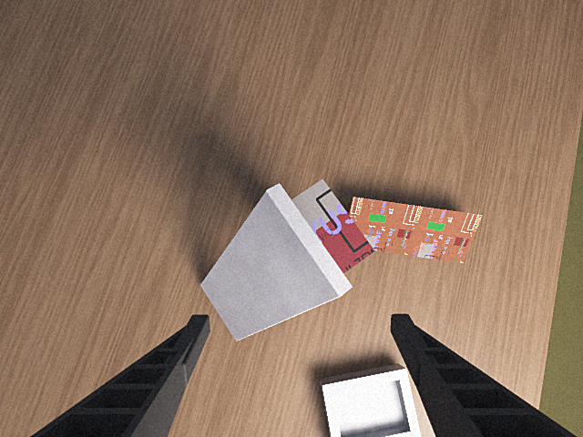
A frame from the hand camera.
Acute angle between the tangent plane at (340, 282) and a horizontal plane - 25 deg
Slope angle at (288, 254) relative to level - 65 deg
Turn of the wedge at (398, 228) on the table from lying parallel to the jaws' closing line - 8 deg
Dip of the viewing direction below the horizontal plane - 80 deg
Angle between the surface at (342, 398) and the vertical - 90 deg
